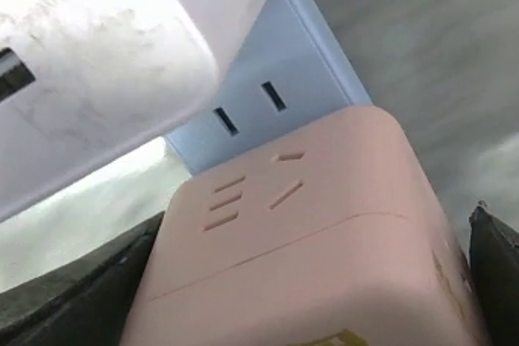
Prompt: Which way do you tap the pale blue socket strip at x=299, y=50, left or right in this view, to open the gap between it and the white USB charger at x=62, y=37?
(A) right
(B) left
Response: A

Prompt: If this photo were flipped left to right, would the white USB charger at x=62, y=37 appear to the left or right of the pink cube plug at x=320, y=310?
(A) right
(B) left
Response: A

Prompt: If depth is the z coordinate along the optical axis, pointing away from the lens, is the depth of the pink cube plug at x=320, y=310 higher than that of the pale blue socket strip at x=299, y=50?
(A) no
(B) yes
Response: A

Prompt: Dragging both straight at the camera, does the pink cube plug at x=320, y=310 reach it before the pale blue socket strip at x=299, y=50?
(A) no
(B) yes
Response: B

